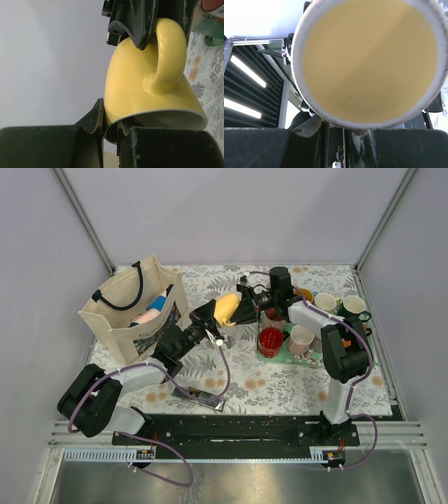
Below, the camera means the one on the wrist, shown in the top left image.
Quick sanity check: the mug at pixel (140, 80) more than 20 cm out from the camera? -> No.
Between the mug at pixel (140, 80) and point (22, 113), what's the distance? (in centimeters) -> Close to 58.0 cm.
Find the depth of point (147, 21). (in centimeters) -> It's about 6.9 cm away.
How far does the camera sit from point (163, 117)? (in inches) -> Roughly 5.4 in.
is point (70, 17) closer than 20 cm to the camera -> No.
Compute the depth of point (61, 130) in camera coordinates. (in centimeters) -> Depth: 3.8 cm.
